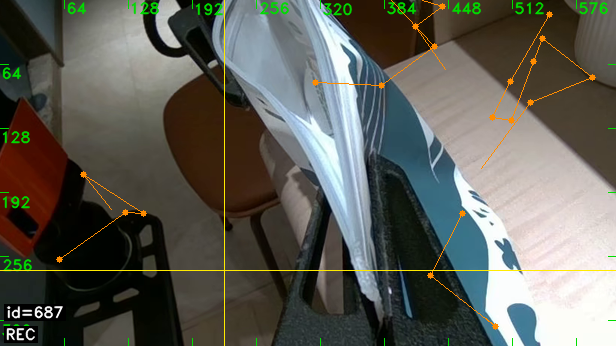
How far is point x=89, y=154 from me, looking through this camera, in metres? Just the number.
1.83
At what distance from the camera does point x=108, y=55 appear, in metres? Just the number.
2.29
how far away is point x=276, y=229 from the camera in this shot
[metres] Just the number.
1.35
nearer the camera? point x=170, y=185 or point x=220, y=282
point x=220, y=282
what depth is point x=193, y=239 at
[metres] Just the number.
1.42
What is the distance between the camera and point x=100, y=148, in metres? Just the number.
1.83
